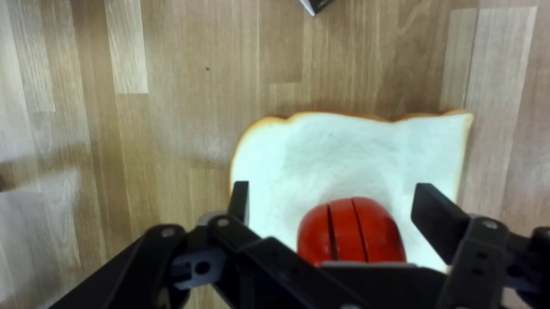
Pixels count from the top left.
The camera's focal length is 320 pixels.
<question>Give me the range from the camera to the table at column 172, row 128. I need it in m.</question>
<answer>It's about 0.215 m away.</answer>
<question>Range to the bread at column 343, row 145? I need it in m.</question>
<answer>Maybe 0.175 m.</answer>
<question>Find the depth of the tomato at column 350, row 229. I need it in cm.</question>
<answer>That's 13.5 cm.</answer>
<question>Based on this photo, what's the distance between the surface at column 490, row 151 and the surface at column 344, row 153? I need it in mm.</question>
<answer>About 84 mm, straight-line.</answer>
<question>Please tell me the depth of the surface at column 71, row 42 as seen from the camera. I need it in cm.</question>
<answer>Somewhere near 21.8 cm.</answer>
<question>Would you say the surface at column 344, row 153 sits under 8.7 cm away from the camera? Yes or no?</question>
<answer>No.</answer>
